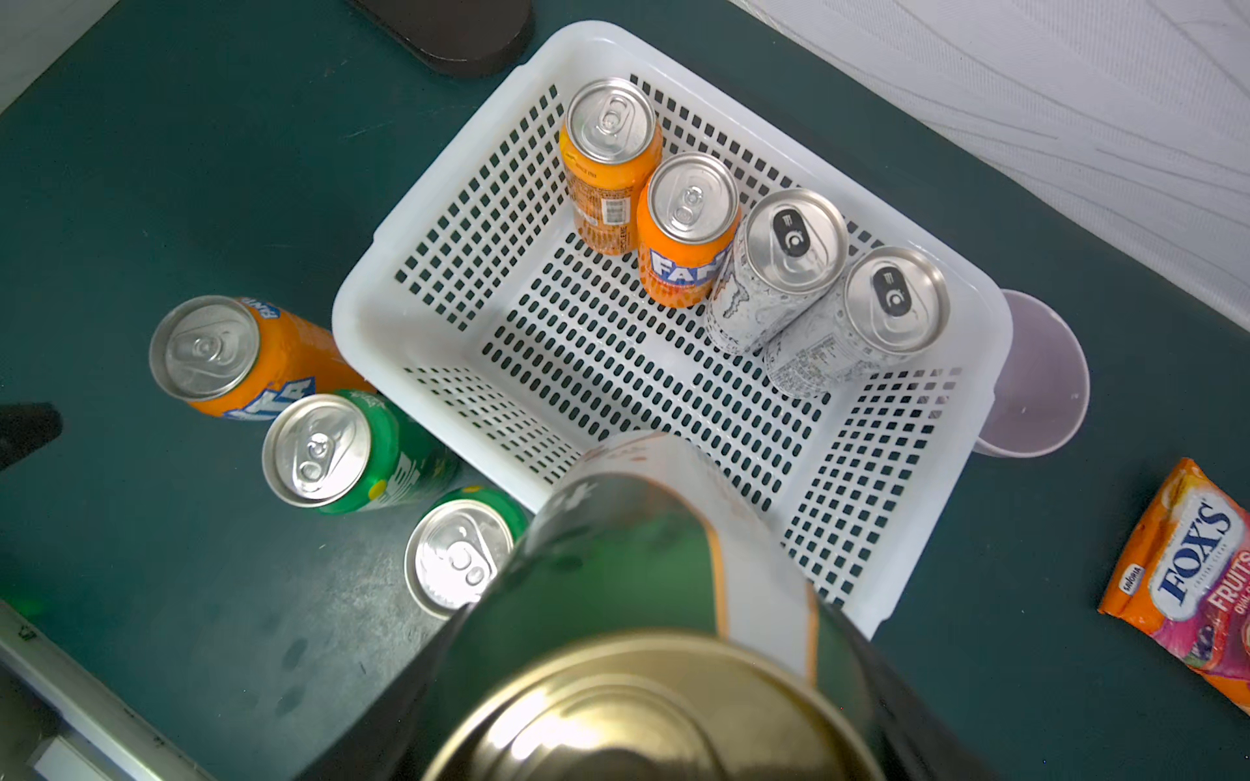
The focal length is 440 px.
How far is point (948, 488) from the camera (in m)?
0.251
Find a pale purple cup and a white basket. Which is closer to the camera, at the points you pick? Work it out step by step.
Pale purple cup: pixel (1034, 377), depth ≈ 34.3 cm
White basket: pixel (351, 319), depth ≈ 25.1 cm
Compare the depths: 25.1 < 34.3
Closer to the camera: white basket
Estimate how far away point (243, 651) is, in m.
0.314
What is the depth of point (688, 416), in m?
0.363
